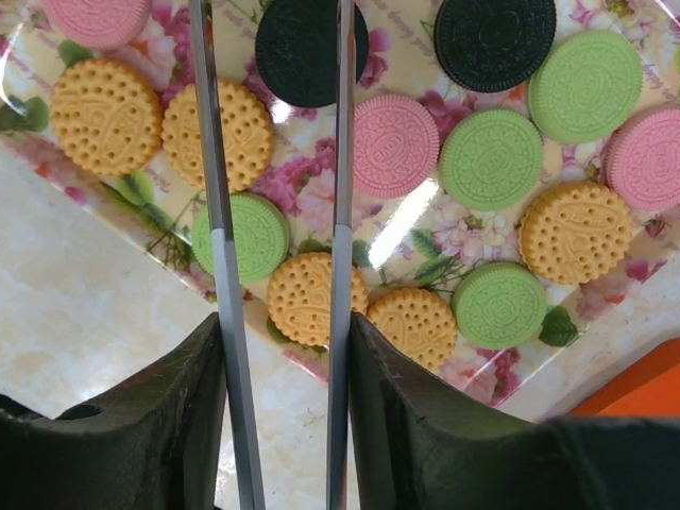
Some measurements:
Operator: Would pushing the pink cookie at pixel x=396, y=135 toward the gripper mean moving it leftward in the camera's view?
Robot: yes
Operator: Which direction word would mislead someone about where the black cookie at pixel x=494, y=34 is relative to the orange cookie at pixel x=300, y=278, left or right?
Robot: left
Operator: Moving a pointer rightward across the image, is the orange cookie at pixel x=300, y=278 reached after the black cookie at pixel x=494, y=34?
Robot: no
